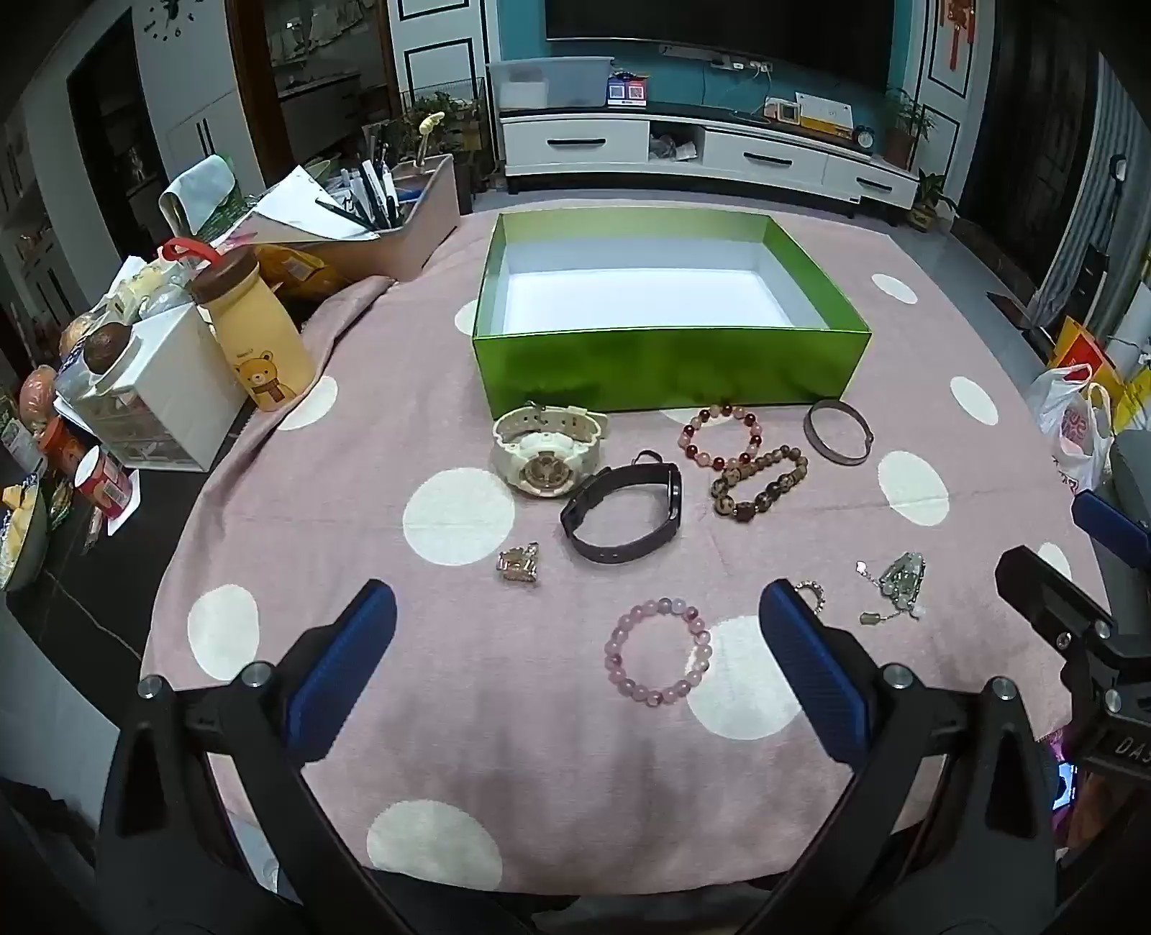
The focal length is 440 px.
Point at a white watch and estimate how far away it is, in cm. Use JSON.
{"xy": [545, 449], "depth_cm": 24.4}
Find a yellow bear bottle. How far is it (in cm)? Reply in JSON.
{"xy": [257, 336], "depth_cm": 27.8}
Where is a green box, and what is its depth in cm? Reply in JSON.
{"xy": [605, 310], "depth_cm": 38.3}
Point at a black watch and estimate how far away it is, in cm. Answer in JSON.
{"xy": [589, 495], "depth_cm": 25.6}
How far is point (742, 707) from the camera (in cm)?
18.9
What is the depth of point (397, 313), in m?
0.400
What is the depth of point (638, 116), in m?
1.376
